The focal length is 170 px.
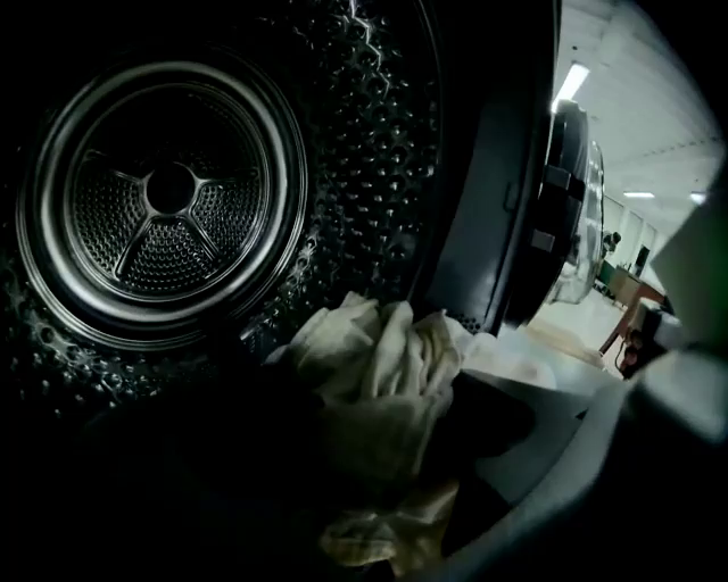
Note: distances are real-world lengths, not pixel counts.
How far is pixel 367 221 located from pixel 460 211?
7.76 inches

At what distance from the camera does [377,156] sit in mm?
267

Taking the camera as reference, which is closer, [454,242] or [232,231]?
[454,242]

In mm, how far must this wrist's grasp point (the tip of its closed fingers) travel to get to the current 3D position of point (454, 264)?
132

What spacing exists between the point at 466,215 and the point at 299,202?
0.378 metres

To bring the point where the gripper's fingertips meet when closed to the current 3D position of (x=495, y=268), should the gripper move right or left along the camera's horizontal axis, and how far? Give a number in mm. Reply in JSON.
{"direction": "right", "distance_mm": 121}

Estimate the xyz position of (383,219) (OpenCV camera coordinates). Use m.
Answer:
(0.037, -0.130, 0.302)

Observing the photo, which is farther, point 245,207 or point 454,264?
point 245,207

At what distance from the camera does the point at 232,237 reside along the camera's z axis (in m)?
0.317

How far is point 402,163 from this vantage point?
0.251 meters

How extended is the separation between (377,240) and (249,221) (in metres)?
0.295

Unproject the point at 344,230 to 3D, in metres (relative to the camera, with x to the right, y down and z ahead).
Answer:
(-0.043, -0.130, 0.356)

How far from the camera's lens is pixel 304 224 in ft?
1.366

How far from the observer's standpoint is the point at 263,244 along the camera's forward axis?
363mm

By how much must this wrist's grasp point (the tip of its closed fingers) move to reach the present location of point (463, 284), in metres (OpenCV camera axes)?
(0.094, -0.059, 0.051)

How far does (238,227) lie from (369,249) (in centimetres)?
29.7

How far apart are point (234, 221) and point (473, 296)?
451 mm

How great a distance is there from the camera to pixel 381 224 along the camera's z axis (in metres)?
0.305

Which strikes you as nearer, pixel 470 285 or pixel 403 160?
pixel 470 285

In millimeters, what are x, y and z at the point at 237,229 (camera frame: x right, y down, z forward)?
(-283, -137, 320)

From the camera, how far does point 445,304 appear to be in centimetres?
17.0

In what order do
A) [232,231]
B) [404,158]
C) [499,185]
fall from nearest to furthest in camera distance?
[499,185], [404,158], [232,231]

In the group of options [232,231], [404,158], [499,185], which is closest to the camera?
[499,185]

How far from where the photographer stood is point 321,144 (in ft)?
1.012

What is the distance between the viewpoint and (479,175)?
13.1cm

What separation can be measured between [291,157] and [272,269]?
27.0 centimetres
